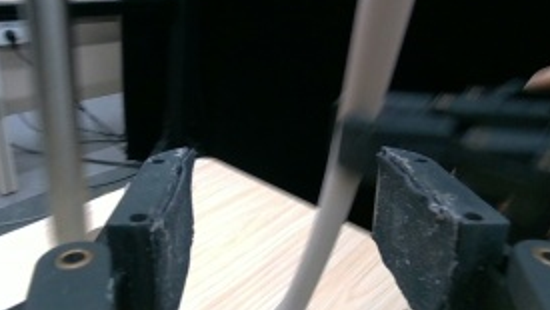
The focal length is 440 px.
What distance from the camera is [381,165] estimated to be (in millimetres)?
105

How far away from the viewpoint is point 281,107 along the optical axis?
1.306 metres

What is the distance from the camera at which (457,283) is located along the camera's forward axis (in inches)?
2.99

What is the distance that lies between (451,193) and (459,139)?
8.1 cm

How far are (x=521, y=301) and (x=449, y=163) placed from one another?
99 mm

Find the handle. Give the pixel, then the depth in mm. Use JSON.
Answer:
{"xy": [371, 61], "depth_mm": 159}

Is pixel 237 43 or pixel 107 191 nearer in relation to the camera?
pixel 237 43

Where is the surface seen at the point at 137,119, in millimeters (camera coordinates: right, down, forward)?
(-476, -124, 1468)

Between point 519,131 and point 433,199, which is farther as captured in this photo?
point 519,131

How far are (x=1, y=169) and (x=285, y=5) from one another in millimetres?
1172

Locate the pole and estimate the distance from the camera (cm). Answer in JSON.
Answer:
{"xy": [47, 69], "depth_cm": 16.4}

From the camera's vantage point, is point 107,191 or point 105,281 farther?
point 107,191

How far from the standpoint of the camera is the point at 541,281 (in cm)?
6.3

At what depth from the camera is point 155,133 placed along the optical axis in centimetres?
152.0

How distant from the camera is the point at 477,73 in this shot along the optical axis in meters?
0.986

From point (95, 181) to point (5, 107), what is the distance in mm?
434

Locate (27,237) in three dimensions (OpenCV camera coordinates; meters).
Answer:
(-0.290, 0.096, 0.490)

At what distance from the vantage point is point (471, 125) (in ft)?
0.617

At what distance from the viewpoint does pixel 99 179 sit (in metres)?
1.734
